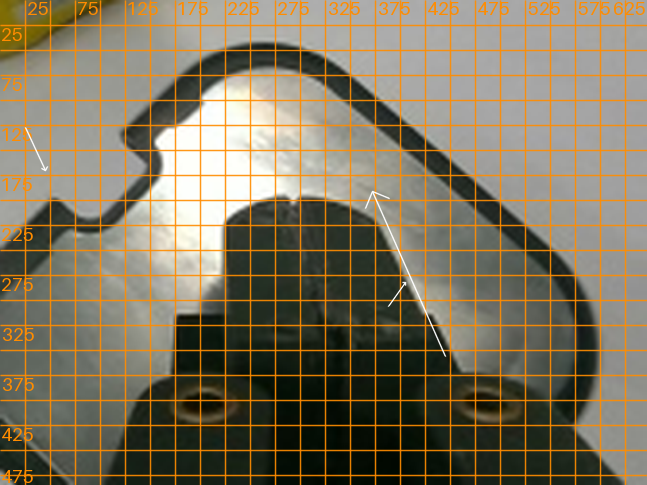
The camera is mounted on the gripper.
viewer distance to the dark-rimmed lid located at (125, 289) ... 9.6 inches.
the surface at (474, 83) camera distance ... 10.5 inches.
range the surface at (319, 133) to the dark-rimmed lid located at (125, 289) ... 3.0 inches.
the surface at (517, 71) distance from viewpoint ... 10.5 inches.
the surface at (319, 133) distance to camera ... 10.4 inches.
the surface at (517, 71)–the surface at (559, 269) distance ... 2.8 inches.
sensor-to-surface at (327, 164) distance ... 10.1 inches.
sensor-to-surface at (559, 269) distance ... 9.0 inches.
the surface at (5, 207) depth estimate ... 10.6 inches.
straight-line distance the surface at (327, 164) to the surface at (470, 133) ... 1.7 inches.
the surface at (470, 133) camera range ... 10.1 inches.
